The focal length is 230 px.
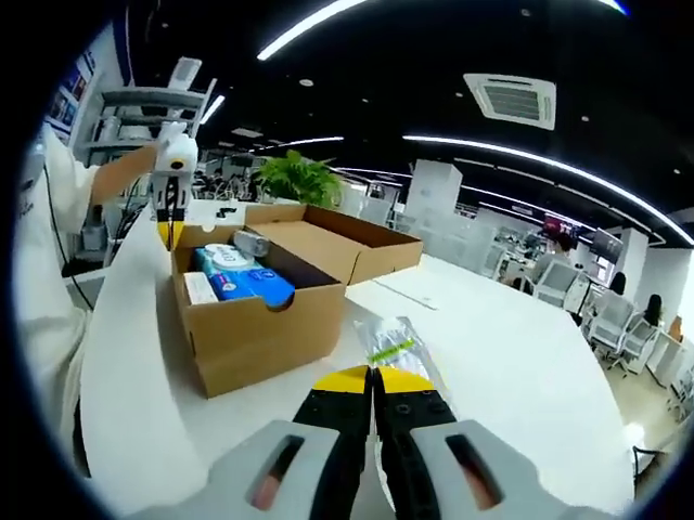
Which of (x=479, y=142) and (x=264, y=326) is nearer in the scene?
(x=264, y=326)

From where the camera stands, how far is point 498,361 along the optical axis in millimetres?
297

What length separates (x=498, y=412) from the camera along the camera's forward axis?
189mm

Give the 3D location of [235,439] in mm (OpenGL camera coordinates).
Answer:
(-98, -134, -114)

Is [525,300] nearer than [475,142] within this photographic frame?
Yes

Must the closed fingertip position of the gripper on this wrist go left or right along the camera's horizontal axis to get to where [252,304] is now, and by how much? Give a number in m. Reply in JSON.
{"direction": "left", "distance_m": 0.093}

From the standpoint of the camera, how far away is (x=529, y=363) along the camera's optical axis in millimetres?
295

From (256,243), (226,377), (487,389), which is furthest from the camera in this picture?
(256,243)

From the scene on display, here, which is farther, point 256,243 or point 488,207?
point 488,207

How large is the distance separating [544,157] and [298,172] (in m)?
3.746

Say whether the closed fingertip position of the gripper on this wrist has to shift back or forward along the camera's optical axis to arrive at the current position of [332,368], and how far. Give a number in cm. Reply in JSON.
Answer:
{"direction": "forward", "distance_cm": 10.4}

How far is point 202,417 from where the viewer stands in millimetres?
118

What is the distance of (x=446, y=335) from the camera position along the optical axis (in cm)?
35.8

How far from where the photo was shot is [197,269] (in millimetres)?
298

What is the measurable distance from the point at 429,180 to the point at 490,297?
4.973m

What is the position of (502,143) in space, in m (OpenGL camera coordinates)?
(2.187, 1.917, -2.742)

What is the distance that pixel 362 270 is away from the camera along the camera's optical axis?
0.240 metres

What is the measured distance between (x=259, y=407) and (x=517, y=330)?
0.520 metres

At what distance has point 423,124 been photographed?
3.169 metres

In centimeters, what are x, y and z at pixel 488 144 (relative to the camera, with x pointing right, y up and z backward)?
(206.3, 199.6, -299.4)

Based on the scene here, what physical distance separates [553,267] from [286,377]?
2491 millimetres

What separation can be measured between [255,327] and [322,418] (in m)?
0.120

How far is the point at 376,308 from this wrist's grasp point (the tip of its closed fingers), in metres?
0.284

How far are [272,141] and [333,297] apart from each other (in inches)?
225.76

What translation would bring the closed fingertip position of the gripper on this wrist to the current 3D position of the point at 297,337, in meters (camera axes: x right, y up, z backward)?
(-0.073, -0.012, -0.071)

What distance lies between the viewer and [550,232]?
2382mm

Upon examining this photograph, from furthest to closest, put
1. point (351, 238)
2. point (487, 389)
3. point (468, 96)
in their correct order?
point (468, 96)
point (351, 238)
point (487, 389)
